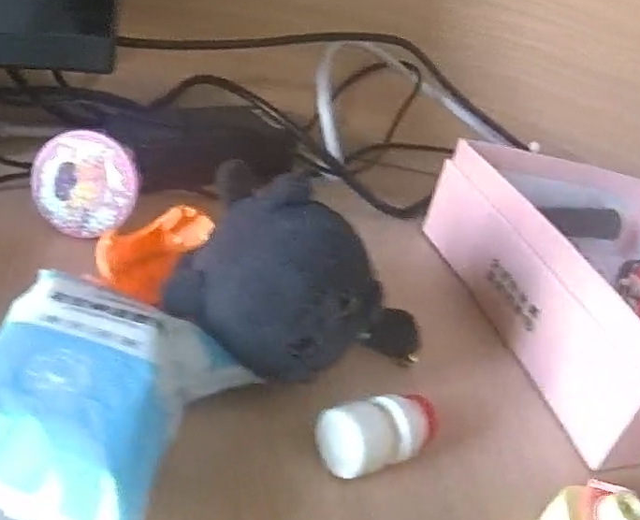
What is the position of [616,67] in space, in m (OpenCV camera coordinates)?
(0.243, -0.161, 0.513)

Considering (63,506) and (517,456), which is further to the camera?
(517,456)

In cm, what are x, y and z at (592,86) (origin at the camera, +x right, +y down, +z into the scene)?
(22.3, -14.4, 52.0)

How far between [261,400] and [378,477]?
0.06 metres

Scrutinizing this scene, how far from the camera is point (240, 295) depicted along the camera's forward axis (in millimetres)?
259

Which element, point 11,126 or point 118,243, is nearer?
point 118,243

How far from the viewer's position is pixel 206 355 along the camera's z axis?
25.2cm

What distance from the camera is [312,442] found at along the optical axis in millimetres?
277

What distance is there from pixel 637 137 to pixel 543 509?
0.38 metres

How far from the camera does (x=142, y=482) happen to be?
0.641 feet

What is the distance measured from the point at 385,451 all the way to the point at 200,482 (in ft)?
0.24

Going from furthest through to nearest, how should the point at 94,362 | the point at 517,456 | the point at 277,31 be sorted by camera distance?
the point at 277,31
the point at 517,456
the point at 94,362

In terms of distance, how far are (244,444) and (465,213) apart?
0.22 meters

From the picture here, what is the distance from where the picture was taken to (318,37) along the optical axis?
460 mm

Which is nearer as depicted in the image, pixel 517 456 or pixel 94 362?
pixel 94 362

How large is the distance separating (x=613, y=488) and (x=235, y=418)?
0.16 metres

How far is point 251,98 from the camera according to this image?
1.484 feet

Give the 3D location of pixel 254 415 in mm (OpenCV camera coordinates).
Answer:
(-26, 64, 280)

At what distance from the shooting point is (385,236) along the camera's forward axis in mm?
439

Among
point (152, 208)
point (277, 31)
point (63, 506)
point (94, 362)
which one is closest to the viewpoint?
point (63, 506)

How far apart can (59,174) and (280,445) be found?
184mm

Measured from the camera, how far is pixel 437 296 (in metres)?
0.40

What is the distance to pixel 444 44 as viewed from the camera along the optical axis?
49.2 cm
